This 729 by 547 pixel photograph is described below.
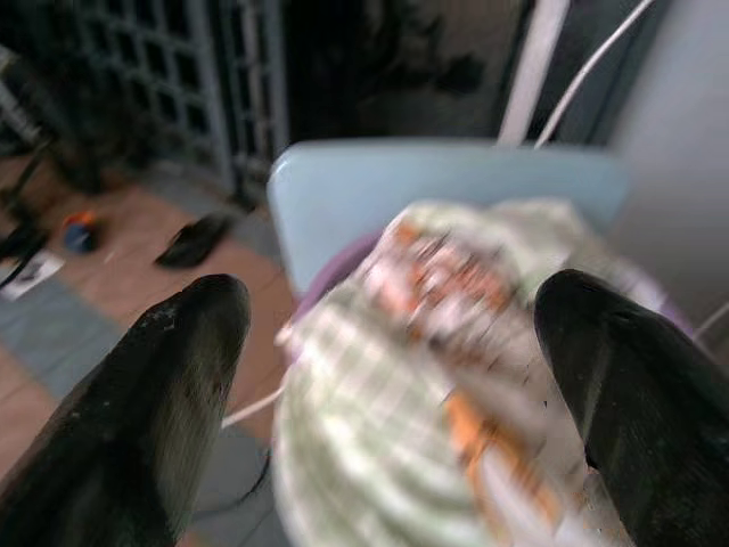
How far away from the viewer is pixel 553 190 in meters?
0.49

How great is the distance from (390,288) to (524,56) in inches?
29.71

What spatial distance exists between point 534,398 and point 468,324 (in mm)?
72

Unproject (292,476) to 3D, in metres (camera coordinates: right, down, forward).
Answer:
(-0.049, 0.132, 0.297)

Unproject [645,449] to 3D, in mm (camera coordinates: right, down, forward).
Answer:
(40, 25, 66)

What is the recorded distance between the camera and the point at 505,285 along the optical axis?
341 millimetres

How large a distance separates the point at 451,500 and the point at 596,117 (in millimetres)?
732

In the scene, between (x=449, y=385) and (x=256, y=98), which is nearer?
(x=449, y=385)

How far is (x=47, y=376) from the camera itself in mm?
933

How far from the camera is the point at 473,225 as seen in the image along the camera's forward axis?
1.207 ft

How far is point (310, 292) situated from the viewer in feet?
1.30

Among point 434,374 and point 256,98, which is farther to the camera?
point 256,98

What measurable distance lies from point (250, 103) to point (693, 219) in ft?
3.42

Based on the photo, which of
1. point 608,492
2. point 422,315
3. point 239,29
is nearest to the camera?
point 608,492

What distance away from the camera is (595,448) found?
8.0 centimetres

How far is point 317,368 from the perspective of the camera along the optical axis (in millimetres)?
317

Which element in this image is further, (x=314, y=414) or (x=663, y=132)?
(x=663, y=132)

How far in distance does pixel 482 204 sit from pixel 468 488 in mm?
315

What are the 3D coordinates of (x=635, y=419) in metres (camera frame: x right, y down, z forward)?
(0.040, 0.022, 0.068)

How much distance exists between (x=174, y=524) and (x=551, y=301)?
0.262 feet

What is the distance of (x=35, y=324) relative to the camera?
1.02 meters

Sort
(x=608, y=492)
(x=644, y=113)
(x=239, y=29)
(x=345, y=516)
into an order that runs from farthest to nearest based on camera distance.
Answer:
(x=239, y=29) > (x=644, y=113) > (x=345, y=516) > (x=608, y=492)

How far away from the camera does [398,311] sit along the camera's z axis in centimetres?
33.0
